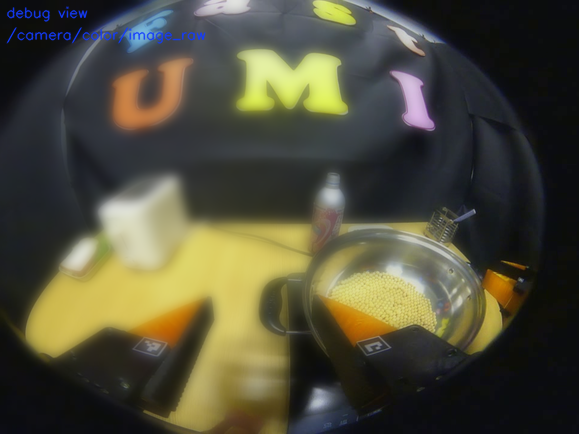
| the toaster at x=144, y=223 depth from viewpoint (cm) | 25.8 |
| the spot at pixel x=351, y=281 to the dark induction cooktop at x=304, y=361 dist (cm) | 14.2 |
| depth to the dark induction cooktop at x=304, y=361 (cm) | 15.3 |
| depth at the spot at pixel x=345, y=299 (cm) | 22.7 |
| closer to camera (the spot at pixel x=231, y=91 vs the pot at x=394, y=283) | pot at x=394, y=283 |
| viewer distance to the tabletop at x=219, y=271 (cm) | 32.8 |
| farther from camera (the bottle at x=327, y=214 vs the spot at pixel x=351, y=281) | bottle at x=327, y=214 |
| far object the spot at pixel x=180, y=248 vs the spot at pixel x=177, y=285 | spot at pixel x=180, y=248 |
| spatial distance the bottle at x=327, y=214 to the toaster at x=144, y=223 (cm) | 32.0 |
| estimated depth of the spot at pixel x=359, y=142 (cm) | 53.1 |
